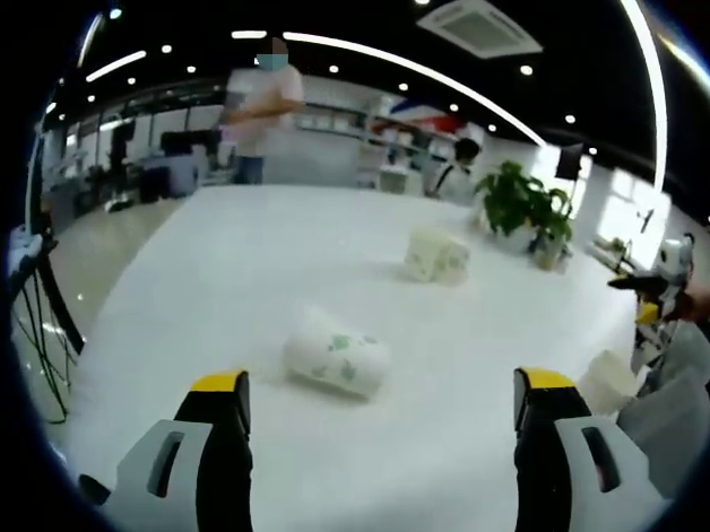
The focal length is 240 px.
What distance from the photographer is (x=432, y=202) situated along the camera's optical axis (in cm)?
118.8

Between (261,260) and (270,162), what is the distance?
732 mm

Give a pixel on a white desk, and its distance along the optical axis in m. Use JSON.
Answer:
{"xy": [218, 288], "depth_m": 0.311}

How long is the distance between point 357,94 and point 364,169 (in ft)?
11.035

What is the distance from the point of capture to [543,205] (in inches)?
22.20

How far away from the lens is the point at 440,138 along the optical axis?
16.542ft

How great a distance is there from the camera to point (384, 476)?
13.4 cm

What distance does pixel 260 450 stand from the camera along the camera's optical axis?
0.139 m

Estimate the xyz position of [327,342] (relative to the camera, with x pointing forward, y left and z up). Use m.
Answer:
(0.183, 0.023, -0.061)

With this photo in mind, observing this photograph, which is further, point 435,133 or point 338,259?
point 435,133

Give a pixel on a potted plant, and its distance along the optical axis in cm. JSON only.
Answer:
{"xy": [524, 202], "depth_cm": 59.2}

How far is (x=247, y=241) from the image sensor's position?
0.459 meters

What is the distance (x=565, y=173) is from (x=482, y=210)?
1667 mm

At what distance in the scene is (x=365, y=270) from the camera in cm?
42.7

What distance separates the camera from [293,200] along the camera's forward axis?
77.5cm

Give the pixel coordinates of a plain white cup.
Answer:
(608,381)

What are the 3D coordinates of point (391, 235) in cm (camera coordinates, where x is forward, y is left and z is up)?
(61.0, -9.4, 7.9)

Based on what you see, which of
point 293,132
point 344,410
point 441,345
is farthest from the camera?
point 293,132

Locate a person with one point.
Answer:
(261, 106)

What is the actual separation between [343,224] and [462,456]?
1.880ft

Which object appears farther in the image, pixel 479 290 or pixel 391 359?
pixel 479 290
